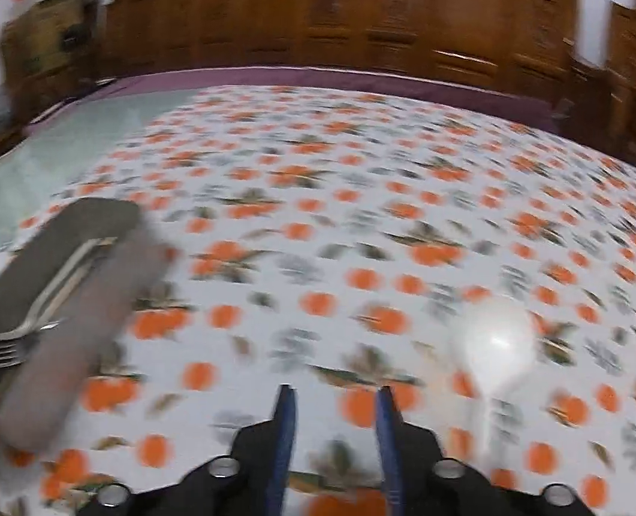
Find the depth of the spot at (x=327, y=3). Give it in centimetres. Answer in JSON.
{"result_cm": 108}
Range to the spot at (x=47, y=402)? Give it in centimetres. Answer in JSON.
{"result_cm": 18}
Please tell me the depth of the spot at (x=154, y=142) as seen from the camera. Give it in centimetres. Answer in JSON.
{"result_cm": 50}
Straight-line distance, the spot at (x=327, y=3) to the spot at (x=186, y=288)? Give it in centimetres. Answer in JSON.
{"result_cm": 124}
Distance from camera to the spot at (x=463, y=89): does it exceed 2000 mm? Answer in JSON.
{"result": false}
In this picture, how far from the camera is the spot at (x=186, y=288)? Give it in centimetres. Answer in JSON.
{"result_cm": 28}
